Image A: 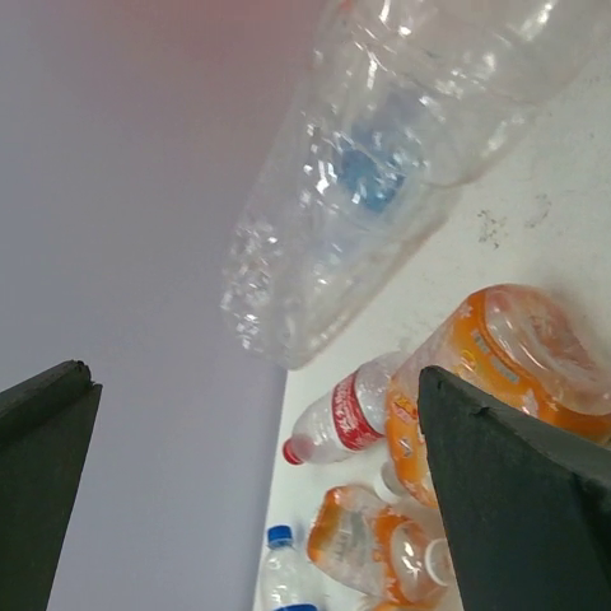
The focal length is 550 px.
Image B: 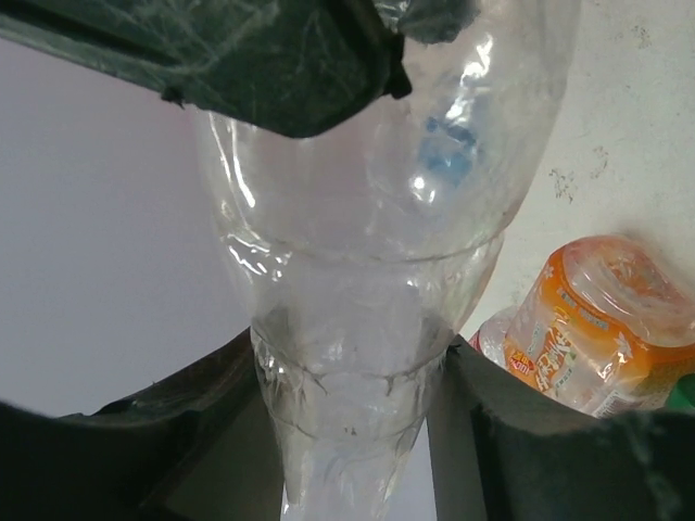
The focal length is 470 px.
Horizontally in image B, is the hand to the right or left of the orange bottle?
left
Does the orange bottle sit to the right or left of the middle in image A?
right
